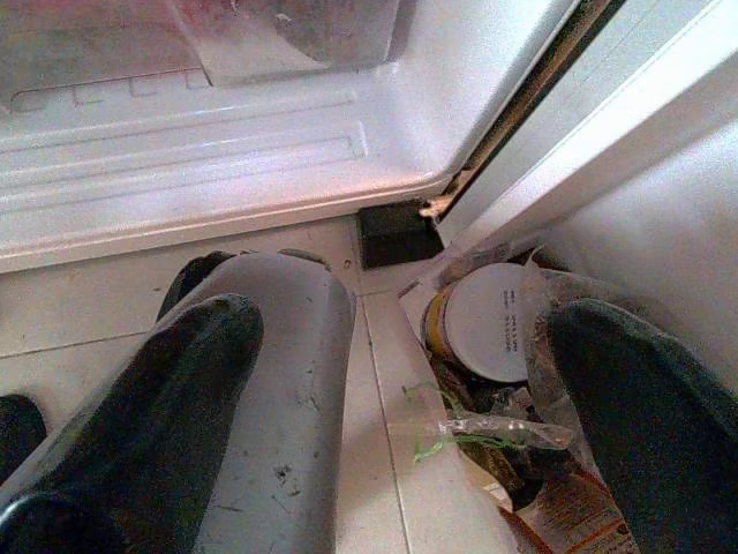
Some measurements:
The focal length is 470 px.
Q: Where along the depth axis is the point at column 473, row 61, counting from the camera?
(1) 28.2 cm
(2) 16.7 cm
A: 1
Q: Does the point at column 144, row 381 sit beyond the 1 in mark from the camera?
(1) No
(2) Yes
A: 2
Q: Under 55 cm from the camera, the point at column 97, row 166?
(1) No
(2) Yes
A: 2
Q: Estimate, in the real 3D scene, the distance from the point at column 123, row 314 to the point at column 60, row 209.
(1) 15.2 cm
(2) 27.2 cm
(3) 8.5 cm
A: 1
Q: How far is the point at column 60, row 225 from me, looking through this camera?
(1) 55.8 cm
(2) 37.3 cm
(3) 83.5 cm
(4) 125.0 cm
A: 2
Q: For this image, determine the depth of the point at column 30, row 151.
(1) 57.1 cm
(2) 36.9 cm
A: 2
